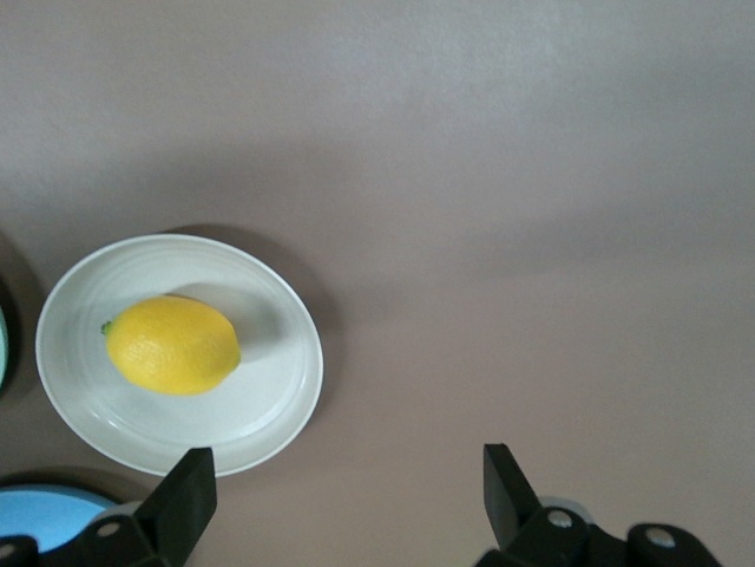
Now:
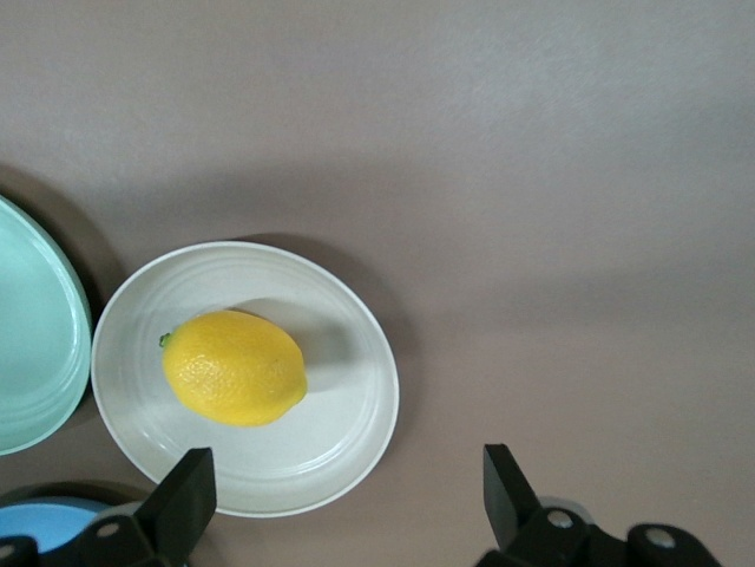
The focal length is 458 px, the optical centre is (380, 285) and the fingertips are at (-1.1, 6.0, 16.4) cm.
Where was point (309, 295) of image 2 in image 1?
[237, 277]
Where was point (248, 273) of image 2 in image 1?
[178, 261]
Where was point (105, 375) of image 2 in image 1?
[52, 365]
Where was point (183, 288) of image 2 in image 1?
[118, 280]
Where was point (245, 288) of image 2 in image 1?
[178, 275]
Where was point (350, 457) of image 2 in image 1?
[284, 419]
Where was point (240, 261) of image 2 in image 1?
[169, 251]
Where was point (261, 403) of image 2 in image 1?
[200, 372]
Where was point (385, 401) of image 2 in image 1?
[312, 366]
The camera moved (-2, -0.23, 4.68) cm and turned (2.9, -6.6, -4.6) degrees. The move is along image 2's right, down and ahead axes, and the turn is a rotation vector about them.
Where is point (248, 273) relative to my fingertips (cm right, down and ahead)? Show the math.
Same point in image 1: (178, 261)
Lens distortion: small
Without the rotation = (178, 261) rotated by (-2.9, 6.6, 4.6) degrees = (240, 271)
Shift in x = 240 − 248 = -8 px, too small to triangulate
Depth by eye ≈ 28.0 cm
Right of the camera = (x − centre x) × depth ÷ focal length = (248 − 380) × 28.0 ÷ 458 = -8.1 cm
Down from the camera = (y − centre y) × depth ÷ focal length = (273 − 285) × 28.0 ÷ 458 = -0.7 cm
From the fingertips = (right, down, depth) − fingertips = (-8.1, -0.7, 28.0) − (-1.1, 6.0, 16.4) = (-7.0, -6.7, 11.6) cm
Would closing now pinch that exact spot? no
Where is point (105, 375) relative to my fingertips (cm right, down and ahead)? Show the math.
Same point in image 1: (52, 365)
Lens distortion: small
Without the rotation = (52, 365) rotated by (-2.9, 6.6, 4.6) degrees = (118, 360)
Shift in y = 360 − 375 = -15 px
Pixels from centre = 360 − 285 = 75 px
Depth = (focal length × move down − pixels from centre × move ahead) ÷ shift = (458 × (-0.23) − 75 × 4.68) ÷ (-15) = (-105.34 − 351) ÷ (-15) = -456.34 ÷ (-15) = 30.4 cm
Right of the camera ≈ -18.5 cm
Down from the camera ≈ 6.0 cm
From the fingertips = (right, down, depth) − fingertips = (-18.5, 6.0, 30.4) − (-1.1, 6.0, 16.4) = (-17.4, 0.0, 14.0) cm
Would closing now pinch that exact spot? no
